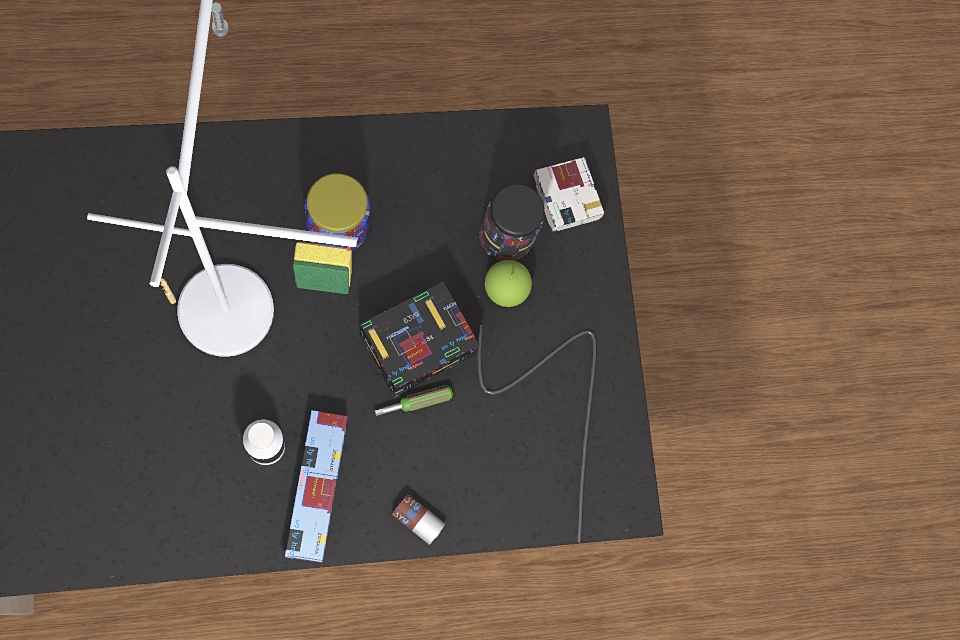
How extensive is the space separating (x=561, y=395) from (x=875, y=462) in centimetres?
92.4

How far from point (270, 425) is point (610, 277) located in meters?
0.501

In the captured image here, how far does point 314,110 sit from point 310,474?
39.19 inches

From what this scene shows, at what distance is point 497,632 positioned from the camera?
207.8 centimetres

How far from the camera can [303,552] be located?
1453 mm

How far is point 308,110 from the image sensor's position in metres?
2.270

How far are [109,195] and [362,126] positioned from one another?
348 mm

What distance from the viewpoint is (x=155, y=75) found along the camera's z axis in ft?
7.390

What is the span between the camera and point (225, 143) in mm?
1605

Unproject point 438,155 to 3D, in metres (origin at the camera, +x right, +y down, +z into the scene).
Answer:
(-0.057, -0.226, 1.635)

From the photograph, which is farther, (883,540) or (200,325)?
(883,540)

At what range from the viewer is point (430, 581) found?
208.6 centimetres

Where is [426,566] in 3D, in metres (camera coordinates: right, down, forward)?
(-0.094, 0.432, 2.091)

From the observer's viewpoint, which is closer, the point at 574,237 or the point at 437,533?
the point at 437,533

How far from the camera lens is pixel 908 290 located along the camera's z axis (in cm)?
231.8

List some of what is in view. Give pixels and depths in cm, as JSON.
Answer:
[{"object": "jar", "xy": [338, 208], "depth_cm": 149.7}, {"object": "sponge", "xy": [322, 267], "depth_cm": 121.7}]

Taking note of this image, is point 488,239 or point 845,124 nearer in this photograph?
point 488,239

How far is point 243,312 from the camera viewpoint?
1.539 meters
